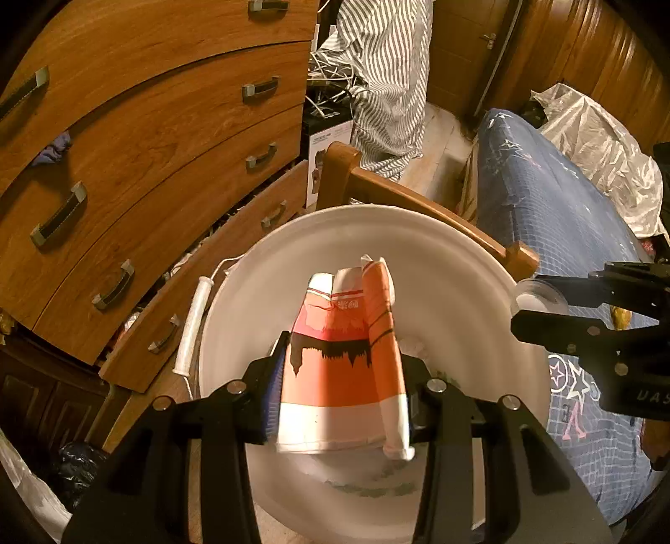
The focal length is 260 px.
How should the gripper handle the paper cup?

Grip it lightly to avoid crushing it further.

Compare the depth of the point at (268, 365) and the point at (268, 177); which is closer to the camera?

the point at (268, 365)

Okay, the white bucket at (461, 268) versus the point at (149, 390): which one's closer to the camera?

the white bucket at (461, 268)

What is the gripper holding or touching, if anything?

The gripper is holding a crushed orange and white paper cup between its jaws.

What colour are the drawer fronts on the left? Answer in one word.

Brown

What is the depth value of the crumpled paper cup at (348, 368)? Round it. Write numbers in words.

nine centimetres

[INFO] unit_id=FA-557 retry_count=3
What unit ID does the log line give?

The log line gives the unit ID as FA-557.

